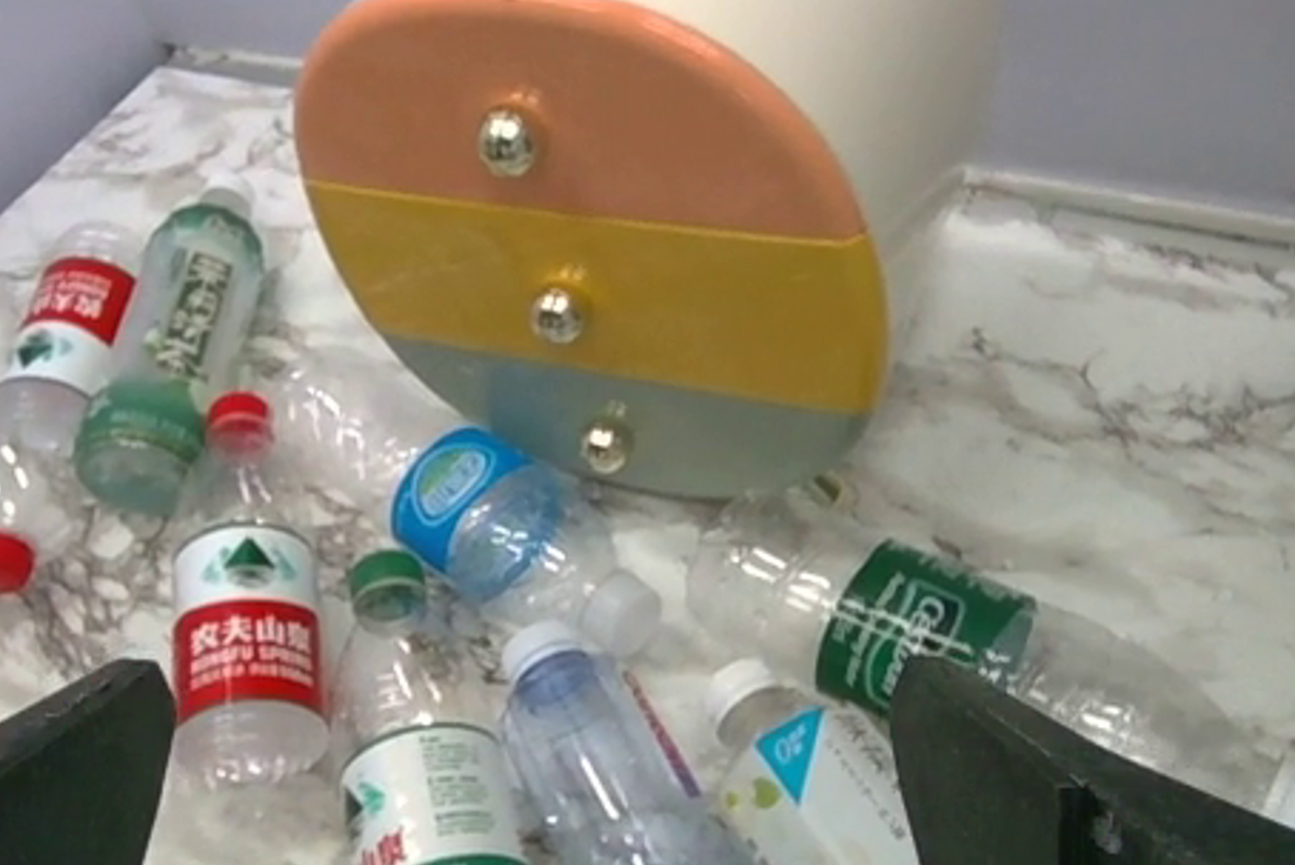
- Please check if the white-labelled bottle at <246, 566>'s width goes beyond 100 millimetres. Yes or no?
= no
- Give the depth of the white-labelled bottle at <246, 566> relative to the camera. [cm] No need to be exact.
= 52
